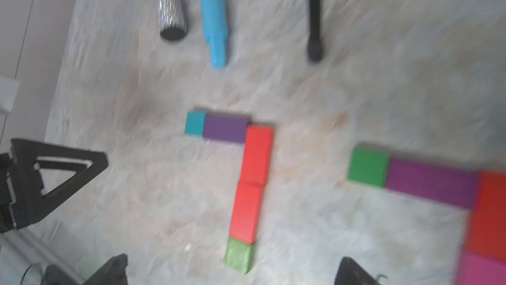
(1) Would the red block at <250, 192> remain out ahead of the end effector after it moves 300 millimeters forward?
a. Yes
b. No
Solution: b
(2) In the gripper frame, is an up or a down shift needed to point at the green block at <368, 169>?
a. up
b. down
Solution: b
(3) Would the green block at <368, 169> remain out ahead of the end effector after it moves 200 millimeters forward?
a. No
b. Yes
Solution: a
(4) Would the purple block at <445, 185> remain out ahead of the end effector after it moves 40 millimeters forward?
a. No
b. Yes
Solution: b
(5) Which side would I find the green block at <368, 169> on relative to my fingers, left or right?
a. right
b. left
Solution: a
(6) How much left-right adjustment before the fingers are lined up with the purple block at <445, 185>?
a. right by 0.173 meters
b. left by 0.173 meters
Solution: a
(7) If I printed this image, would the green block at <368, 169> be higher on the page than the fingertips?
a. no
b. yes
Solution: b
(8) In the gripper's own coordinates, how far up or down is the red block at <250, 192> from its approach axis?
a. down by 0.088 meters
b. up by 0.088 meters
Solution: a
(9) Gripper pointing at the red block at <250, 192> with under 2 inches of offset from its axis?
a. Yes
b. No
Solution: b
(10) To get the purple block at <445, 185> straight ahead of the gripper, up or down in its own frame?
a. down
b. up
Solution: a
